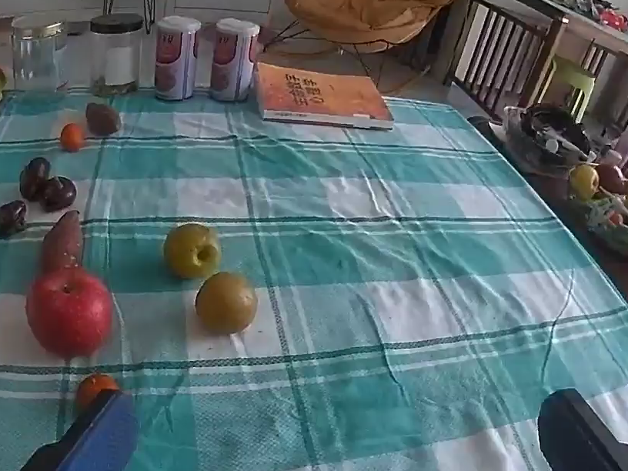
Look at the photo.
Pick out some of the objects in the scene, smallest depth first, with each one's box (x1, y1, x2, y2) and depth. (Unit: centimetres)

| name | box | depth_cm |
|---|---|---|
| red apple | [26, 268, 113, 359] | 27.5 |
| brown round pear | [195, 272, 258, 335] | 33.0 |
| green round fruit | [163, 222, 221, 279] | 36.2 |
| small orange tomato | [59, 122, 86, 152] | 48.8 |
| clear glass jar | [12, 15, 66, 91] | 52.4 |
| clear glass jar | [89, 13, 143, 96] | 57.7 |
| cylindrical snack can | [155, 15, 201, 101] | 58.2 |
| cylindrical snack can | [210, 18, 260, 102] | 62.3 |
| orange book | [256, 64, 392, 129] | 64.3 |

